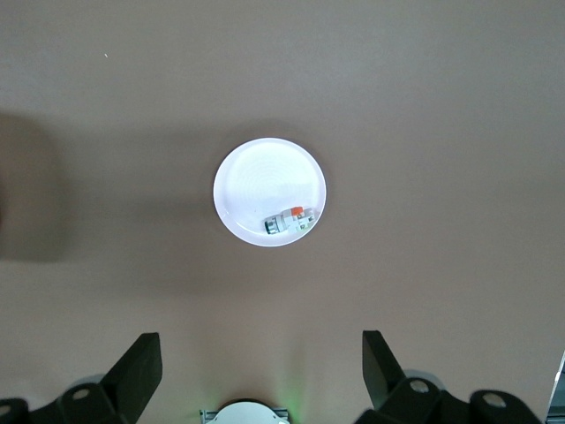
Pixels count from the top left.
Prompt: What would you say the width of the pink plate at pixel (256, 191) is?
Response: approximately 18.7 centimeters

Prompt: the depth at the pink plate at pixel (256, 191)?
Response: approximately 57.4 centimeters

